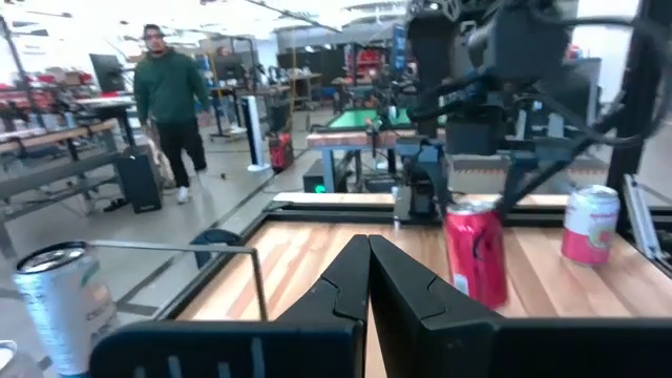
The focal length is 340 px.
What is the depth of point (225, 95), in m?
5.24
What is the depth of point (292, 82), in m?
4.83
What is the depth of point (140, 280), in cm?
228.7
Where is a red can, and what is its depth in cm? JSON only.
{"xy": [475, 252], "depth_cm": 37.4}
